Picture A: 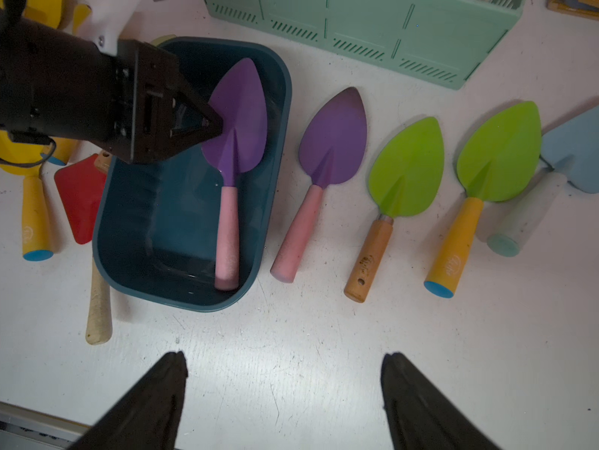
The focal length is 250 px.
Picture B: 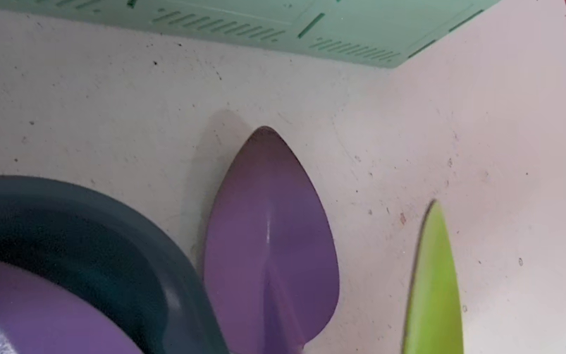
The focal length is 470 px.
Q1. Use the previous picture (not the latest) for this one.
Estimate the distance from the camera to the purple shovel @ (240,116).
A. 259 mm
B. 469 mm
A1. A

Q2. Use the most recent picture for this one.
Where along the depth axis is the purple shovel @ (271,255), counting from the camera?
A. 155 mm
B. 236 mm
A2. B

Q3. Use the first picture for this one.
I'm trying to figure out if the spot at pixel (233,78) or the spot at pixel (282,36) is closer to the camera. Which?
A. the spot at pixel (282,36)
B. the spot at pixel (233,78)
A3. B

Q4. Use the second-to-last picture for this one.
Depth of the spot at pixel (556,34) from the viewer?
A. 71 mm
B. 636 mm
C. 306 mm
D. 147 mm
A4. C

